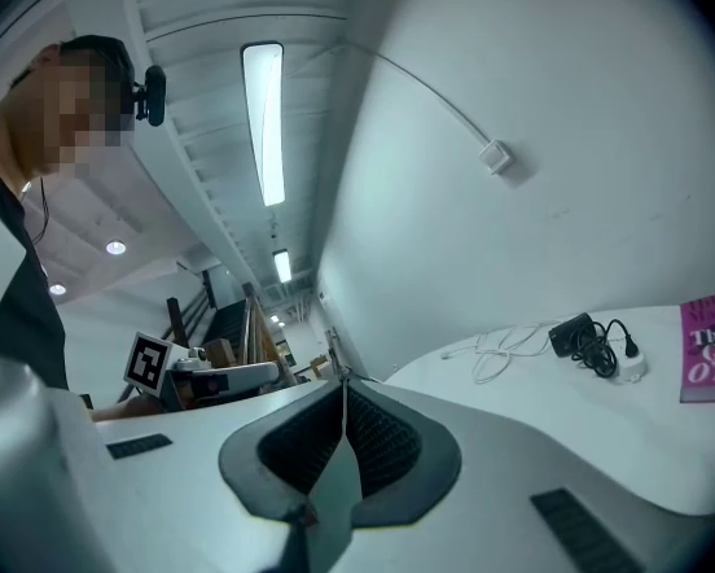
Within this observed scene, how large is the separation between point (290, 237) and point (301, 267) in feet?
3.44

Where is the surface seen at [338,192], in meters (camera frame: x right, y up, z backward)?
(-0.161, 0.838, -1.637)

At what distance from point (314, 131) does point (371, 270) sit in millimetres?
1280

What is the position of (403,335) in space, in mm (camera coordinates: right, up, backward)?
(382, -402, -1584)

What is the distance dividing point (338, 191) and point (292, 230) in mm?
1172

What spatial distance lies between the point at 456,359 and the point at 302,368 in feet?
14.01

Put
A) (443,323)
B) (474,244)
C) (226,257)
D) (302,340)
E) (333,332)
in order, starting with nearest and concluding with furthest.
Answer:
1. (474,244)
2. (443,323)
3. (226,257)
4. (333,332)
5. (302,340)

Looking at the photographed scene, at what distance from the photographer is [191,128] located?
31.86 inches

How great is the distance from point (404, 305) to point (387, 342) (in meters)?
0.67

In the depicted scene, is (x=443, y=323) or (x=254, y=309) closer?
(x=443, y=323)

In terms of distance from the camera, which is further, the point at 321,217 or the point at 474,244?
the point at 321,217

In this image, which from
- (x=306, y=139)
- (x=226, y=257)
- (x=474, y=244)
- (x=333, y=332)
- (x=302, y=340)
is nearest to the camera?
(x=474, y=244)

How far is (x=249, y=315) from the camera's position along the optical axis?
2117mm

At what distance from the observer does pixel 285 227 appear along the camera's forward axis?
242.6 cm

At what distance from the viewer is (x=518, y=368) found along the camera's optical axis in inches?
17.51

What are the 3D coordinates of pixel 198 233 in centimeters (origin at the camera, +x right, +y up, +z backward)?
(-141.6, 47.3, -141.5)

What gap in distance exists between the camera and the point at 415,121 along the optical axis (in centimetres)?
71.7

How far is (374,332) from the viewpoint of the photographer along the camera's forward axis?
6.930 ft

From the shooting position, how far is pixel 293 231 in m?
2.59

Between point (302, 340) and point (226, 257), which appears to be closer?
point (226, 257)

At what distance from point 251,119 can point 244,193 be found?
0.98 metres

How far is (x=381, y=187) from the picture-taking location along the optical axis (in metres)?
1.13

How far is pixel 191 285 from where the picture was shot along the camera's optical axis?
3.31m
